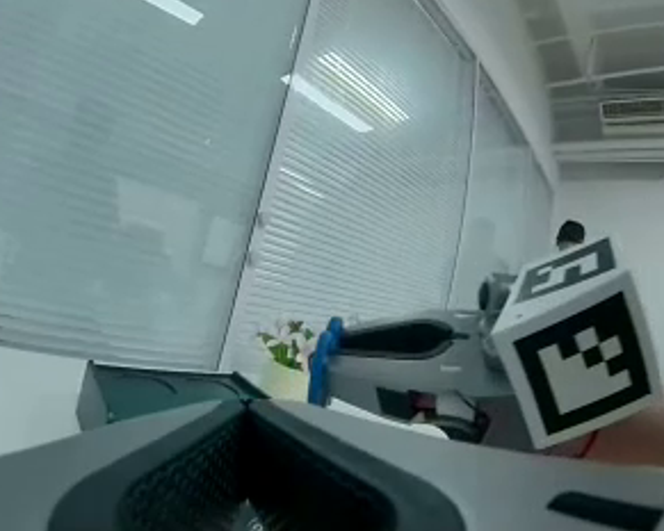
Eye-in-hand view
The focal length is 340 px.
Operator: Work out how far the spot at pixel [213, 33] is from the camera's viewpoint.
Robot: 0.644 meters
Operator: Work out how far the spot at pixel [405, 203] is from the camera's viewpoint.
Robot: 1.264 meters
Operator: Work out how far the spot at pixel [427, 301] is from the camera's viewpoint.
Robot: 1.477 meters
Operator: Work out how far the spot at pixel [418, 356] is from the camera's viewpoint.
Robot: 0.204 meters
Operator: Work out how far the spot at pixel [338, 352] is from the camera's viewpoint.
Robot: 0.233 meters
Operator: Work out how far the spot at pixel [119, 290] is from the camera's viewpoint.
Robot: 0.594 meters
